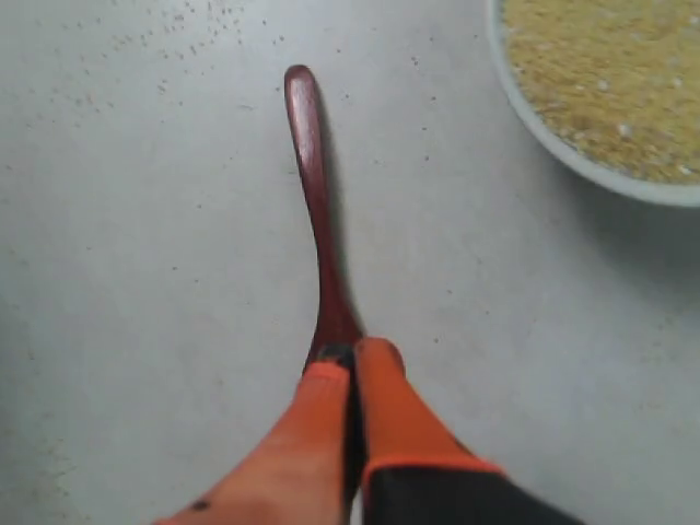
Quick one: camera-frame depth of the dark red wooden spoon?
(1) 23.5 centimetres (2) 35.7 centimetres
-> 1
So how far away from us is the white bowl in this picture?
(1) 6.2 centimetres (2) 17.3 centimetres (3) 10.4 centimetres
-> 2
